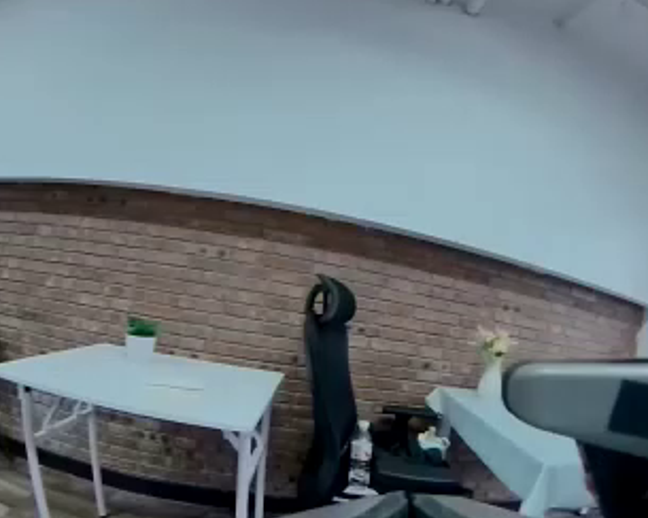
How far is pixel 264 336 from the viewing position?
144.2cm

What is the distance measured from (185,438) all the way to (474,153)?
1946mm

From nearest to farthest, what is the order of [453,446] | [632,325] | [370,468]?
[370,468] < [453,446] < [632,325]

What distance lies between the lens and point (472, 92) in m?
1.499

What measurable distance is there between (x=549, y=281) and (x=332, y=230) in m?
1.207

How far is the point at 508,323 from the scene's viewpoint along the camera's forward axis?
4.784ft

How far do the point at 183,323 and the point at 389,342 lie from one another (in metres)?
0.949

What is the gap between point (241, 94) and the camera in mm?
1464

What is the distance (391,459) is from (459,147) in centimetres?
139.4

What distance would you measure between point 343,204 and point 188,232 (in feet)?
2.338

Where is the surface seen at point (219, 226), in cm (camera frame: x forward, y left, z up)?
(151.5, 47.1, 15.5)

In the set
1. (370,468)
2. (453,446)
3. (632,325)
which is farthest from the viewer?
(632,325)

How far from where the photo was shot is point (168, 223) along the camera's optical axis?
1.517 metres

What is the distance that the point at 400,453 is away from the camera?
3.361 feet

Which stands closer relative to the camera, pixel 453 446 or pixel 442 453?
pixel 442 453

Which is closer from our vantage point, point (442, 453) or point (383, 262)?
point (442, 453)

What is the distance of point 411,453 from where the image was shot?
970 mm

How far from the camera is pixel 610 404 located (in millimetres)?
66

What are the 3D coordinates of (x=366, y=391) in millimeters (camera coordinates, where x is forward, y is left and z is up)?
(1404, -182, -615)

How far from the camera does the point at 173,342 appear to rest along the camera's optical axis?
4.712 feet

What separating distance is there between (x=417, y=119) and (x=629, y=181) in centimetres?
142.9

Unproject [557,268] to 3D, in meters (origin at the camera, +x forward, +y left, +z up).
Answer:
(1.376, -1.177, 0.001)
